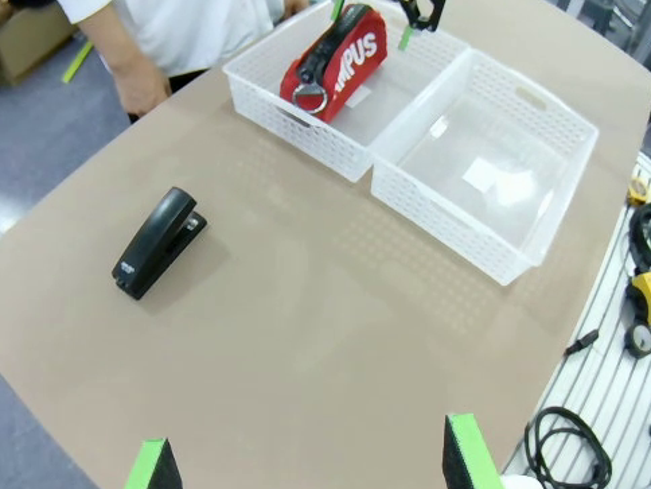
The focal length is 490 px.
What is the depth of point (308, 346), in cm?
48.6
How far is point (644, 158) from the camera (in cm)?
78.2
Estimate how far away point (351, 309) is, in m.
0.502
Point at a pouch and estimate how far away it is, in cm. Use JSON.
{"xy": [338, 57], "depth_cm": 54.1}
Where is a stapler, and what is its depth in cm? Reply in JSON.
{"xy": [158, 240], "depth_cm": 48.1}
